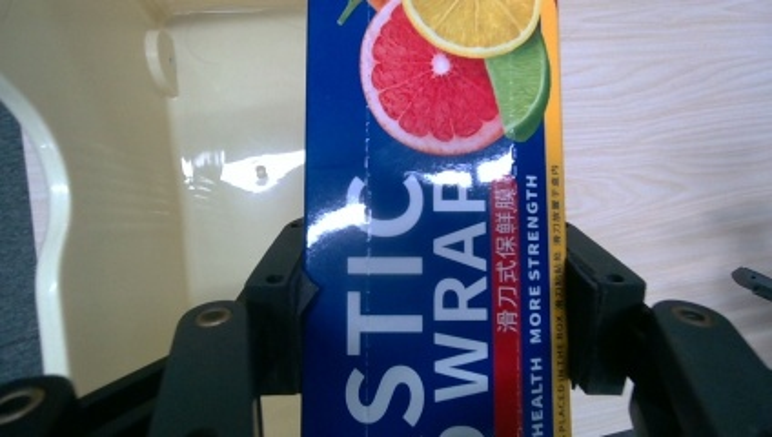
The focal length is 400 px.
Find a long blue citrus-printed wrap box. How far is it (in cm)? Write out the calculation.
Pixel: (436, 357)
Opposite edges: (306, 218), (563, 218)
Apparent size = 563 - 306 = 257 px
Actual size: about 5.2 cm
Depth = focal length * actual size / apparent size = 400 * 5.2 / 257 = 8.1 cm
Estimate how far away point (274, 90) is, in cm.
34.4
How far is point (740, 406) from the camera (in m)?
0.047
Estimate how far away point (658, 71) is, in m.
0.416
